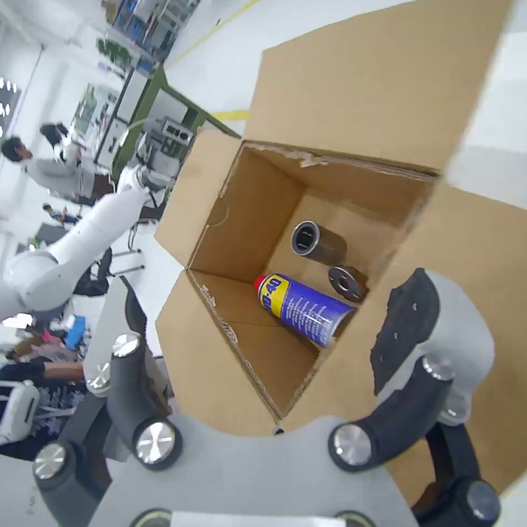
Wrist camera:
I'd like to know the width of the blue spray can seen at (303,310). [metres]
~0.065 m
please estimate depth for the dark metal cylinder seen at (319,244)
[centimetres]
~35.4 cm
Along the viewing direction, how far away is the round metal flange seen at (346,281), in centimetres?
~34.8 cm
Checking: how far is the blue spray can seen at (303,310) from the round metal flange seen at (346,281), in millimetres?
~70 mm
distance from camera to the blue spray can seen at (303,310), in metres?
~0.346 m
